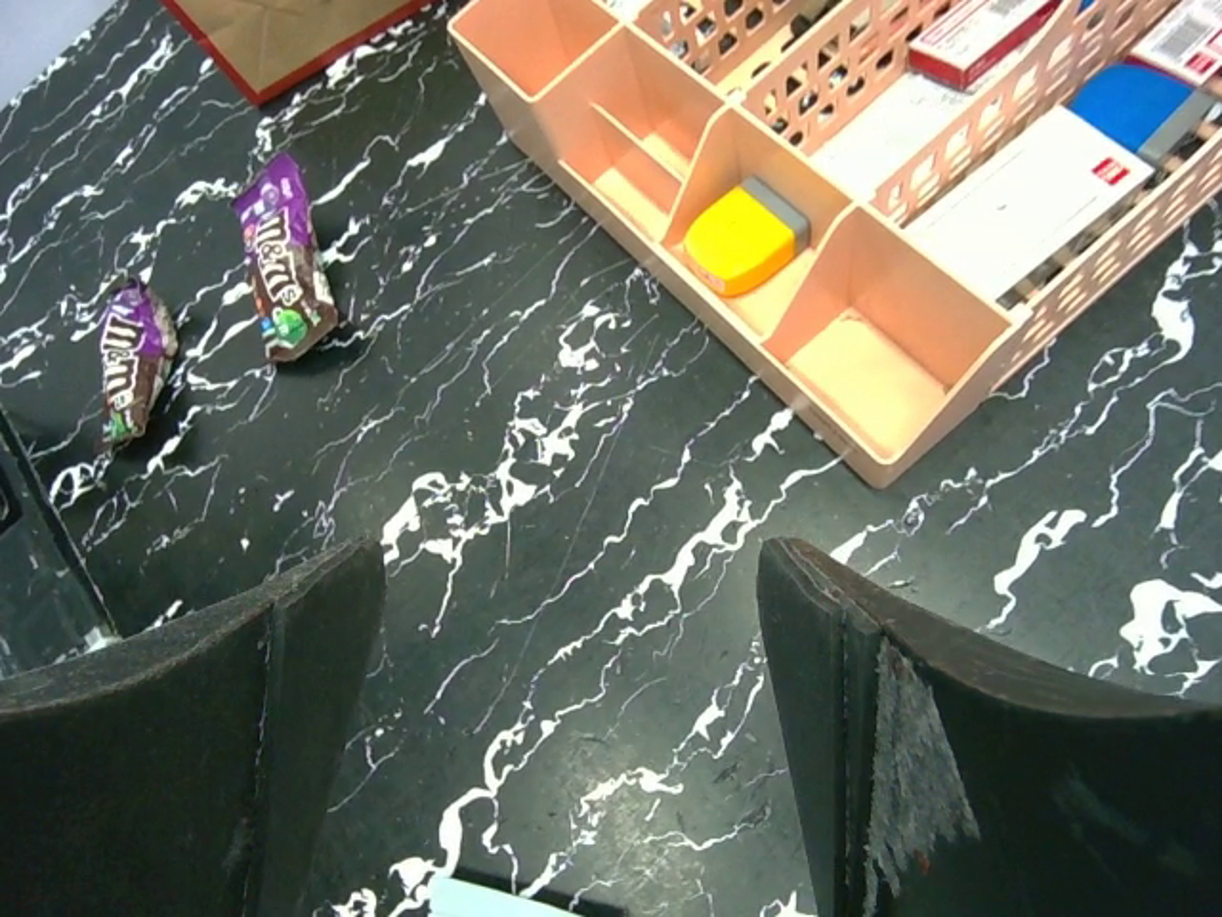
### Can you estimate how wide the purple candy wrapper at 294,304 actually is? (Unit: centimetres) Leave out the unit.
4.2

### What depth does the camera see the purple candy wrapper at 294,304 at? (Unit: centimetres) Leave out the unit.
46.3

